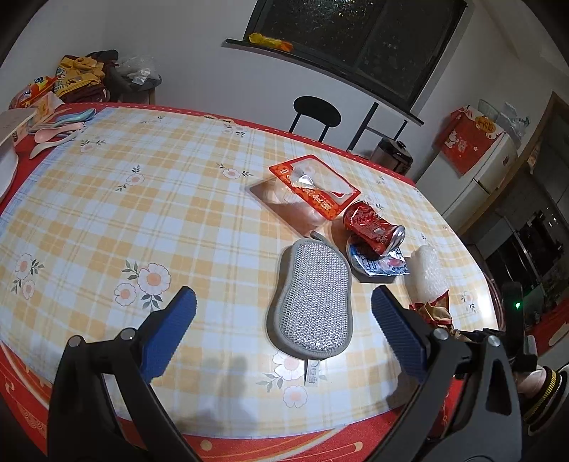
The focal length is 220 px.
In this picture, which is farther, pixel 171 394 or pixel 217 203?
pixel 217 203

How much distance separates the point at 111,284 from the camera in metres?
0.18

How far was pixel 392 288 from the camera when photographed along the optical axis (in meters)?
0.32

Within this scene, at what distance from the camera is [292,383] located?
0.18m

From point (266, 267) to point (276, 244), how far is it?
0.137ft

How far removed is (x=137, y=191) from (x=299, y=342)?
29.9cm

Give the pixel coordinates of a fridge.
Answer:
(487,166)

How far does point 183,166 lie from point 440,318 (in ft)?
1.55

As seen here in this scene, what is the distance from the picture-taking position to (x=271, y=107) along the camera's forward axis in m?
1.21

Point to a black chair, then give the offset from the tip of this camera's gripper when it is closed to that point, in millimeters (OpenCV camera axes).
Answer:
[316, 113], offset (156, -601, 845)

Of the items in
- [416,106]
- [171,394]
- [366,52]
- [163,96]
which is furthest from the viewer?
[416,106]

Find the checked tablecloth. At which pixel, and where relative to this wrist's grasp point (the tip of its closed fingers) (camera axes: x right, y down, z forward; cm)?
[142, 213], offset (-19.3, -5.5, 12.1)

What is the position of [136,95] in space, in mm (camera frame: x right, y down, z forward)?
(-767, -682, 777)

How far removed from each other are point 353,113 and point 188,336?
1567mm

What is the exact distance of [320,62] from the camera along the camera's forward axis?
1.07 metres

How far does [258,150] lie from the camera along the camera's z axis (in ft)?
1.49

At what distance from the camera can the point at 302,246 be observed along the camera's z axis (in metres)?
0.29

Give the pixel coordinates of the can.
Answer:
(372, 227)

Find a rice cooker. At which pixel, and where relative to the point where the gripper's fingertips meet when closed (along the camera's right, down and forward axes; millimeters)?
(391, 156), offset (685, -495, 1109)

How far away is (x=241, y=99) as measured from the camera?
1119 mm

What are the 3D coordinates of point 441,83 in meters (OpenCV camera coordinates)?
(1.265, -1.167, 1.121)

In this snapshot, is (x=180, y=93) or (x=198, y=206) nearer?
(x=198, y=206)
